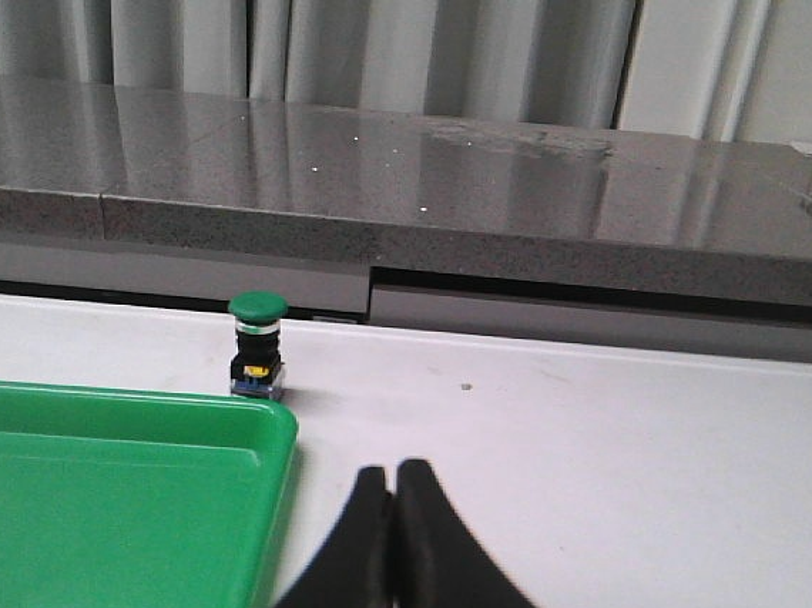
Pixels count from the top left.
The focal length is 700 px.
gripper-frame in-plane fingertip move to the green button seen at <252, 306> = 9.3 centimeters to the left, 8.0 centimeters down
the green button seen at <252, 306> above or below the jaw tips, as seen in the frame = above
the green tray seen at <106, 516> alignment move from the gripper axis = 15.8 centimeters to the left, 16.3 centimeters down
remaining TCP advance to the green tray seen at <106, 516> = 22.9 centimeters
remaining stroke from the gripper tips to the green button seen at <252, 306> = 34.3 centimeters
